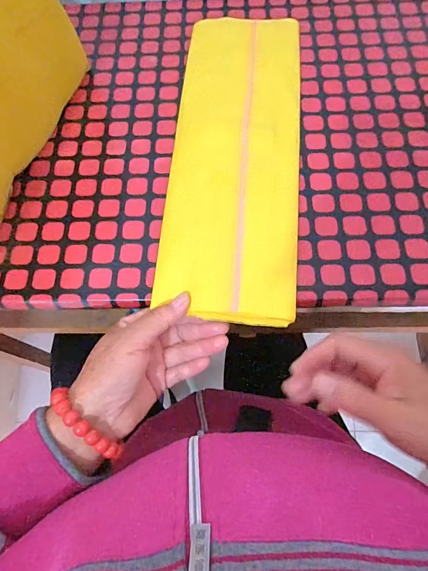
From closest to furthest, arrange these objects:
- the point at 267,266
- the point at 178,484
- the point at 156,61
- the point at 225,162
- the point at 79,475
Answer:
the point at 178,484 → the point at 79,475 → the point at 267,266 → the point at 225,162 → the point at 156,61

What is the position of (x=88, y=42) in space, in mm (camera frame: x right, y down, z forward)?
(-153, -297, 445)

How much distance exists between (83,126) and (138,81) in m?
0.09

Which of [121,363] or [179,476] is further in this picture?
[121,363]

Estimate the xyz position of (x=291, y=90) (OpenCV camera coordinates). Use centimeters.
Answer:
(8.3, -21.0, 39.1)

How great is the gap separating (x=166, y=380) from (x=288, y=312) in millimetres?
122

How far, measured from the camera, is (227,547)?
189mm

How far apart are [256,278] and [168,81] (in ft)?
0.88

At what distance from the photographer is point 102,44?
1.456 feet

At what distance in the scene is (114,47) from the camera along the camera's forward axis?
0.44 meters

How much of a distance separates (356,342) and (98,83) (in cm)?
39.4

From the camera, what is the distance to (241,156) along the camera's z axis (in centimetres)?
34.6

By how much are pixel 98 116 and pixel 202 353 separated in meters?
0.29

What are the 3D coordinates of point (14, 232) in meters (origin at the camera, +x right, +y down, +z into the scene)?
(-0.194, -0.051, 0.355)

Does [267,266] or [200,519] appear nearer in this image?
[200,519]

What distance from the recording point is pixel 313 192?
1.156 feet

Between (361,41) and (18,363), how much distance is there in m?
1.00

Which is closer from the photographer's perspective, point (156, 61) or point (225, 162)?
point (225, 162)

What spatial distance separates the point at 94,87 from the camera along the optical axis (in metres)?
0.42

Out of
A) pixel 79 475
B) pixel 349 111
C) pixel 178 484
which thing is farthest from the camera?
pixel 349 111

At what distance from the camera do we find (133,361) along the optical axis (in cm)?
26.7

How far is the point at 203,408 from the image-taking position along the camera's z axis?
417mm

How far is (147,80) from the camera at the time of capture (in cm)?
41.9
